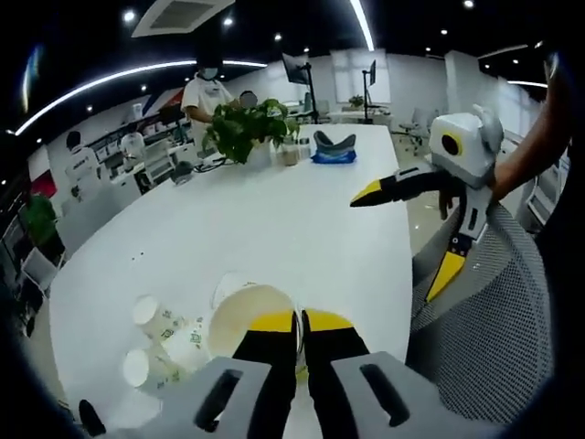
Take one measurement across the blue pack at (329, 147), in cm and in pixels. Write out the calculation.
Actual size ≈ 15.7 cm
Edges: (315, 146), (355, 151)
Size in the image = √((355 − 315)² + (151 − 146)²) = 40 px
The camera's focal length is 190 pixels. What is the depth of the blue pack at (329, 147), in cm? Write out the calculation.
Depth = focal length × actual size / size in the image = 190 × 15.7 / 40 = 74.6 cm
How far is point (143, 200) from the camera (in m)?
0.761
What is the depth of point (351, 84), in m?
4.207
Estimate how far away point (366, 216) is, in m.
0.418
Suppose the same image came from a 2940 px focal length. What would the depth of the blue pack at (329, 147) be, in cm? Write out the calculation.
Depth = focal length × actual size / size in the image = 2940 × 15.7 / 40 = 1154.0 cm
